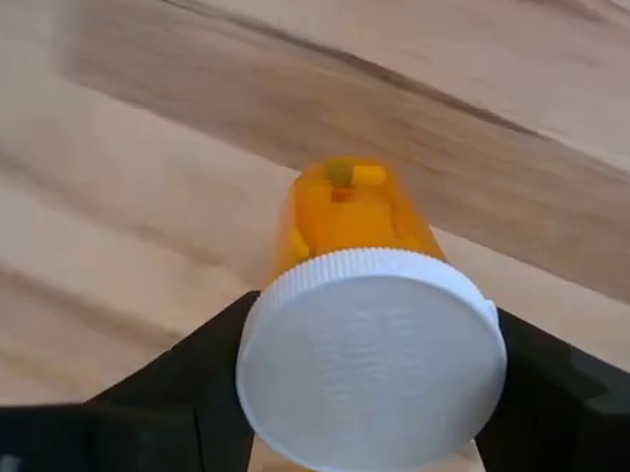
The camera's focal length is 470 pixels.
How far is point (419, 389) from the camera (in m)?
0.076
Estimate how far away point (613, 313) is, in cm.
17.9
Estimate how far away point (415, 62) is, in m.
0.151
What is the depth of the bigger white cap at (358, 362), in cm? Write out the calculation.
Actual size ≈ 4.3 cm
Edge pixels: (238, 362), (505, 362)
Apparent size = 505 - 238 = 267 px
Distance from the camera = focal length * actual size / apparent size = 470 * 4.3 / 267 = 7.6 cm
